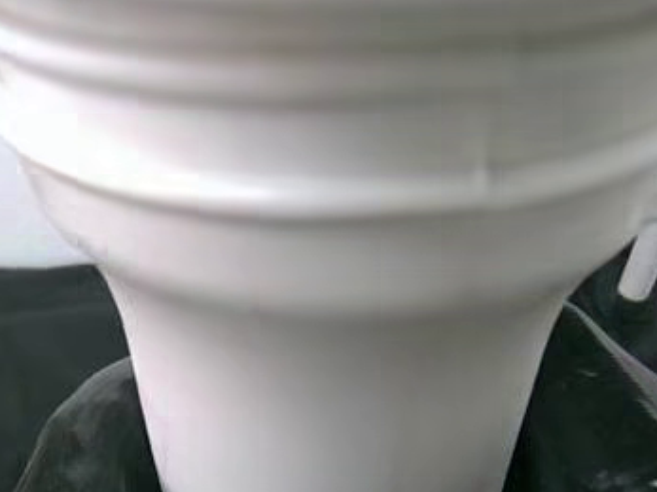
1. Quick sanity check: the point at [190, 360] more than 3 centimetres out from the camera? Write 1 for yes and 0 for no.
1
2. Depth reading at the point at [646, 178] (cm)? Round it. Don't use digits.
Seven centimetres.
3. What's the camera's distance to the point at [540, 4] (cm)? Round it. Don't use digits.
Five centimetres.
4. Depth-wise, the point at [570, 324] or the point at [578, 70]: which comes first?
The point at [578, 70].
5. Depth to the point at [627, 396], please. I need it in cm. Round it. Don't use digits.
Seven centimetres.
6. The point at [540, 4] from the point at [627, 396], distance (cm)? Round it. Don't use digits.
Four centimetres.
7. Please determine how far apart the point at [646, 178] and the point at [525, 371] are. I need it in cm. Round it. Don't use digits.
Two centimetres.
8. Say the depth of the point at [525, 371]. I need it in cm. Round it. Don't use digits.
Six centimetres.
